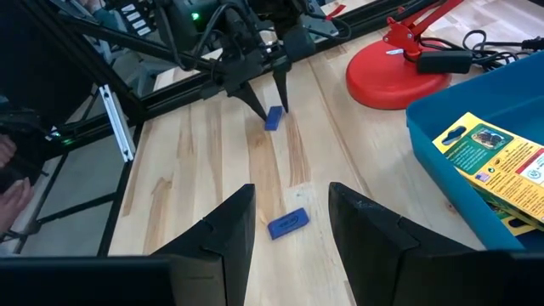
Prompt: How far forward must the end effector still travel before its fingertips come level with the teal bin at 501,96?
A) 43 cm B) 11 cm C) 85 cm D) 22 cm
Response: D

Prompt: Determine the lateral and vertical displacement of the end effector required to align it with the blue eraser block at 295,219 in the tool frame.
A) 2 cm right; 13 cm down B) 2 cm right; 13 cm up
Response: A

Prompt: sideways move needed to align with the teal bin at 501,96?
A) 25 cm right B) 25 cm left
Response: A

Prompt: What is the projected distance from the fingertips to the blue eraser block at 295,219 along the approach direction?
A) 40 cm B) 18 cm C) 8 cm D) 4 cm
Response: B

